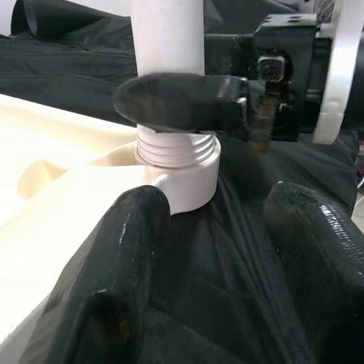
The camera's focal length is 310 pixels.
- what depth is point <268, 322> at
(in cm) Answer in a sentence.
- Measured from the camera, point <268, 322> is 13.5 centimeters away.
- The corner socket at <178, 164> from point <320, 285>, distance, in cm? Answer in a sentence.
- The 3D distance between the corner socket at <178, 164> and point <320, 285> comes to 11.0 centimeters.
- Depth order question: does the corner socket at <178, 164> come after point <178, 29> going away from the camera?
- Yes.
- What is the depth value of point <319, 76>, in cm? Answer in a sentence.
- In camera coordinates, point <319, 76> has a depth of 12.4 centimeters.
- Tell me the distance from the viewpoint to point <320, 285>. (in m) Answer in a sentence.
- From the viewpoint of this photo, point <320, 285> is 0.063 meters away.
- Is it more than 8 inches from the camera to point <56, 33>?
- Yes.
